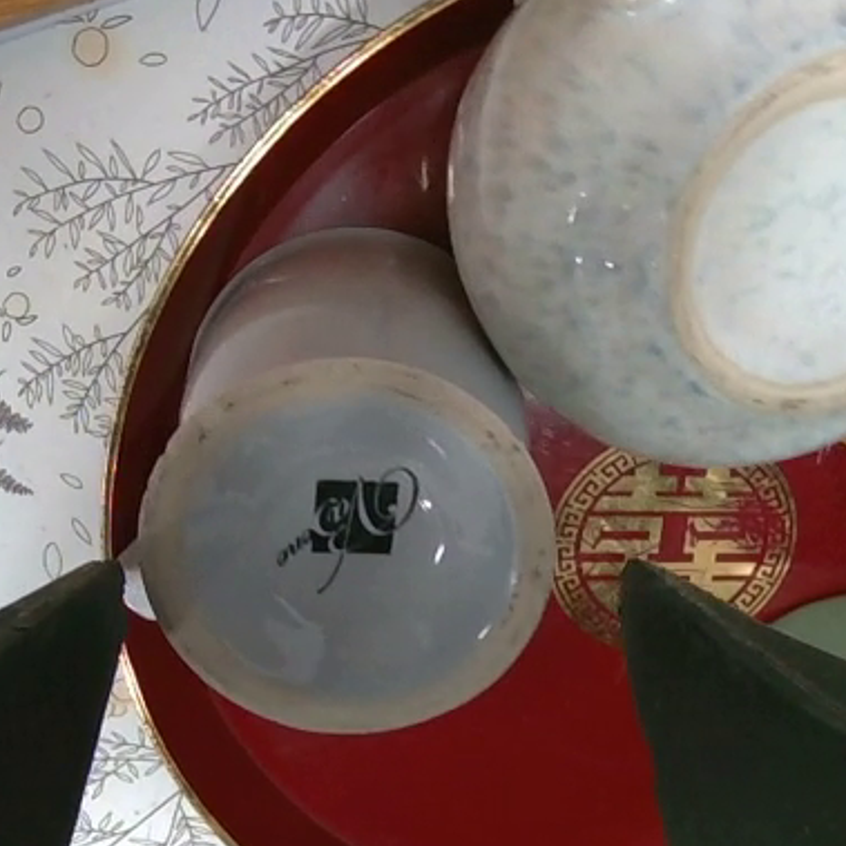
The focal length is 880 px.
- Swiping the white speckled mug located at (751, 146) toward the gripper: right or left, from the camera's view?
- Left
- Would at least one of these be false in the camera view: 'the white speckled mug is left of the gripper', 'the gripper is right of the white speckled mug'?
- Yes
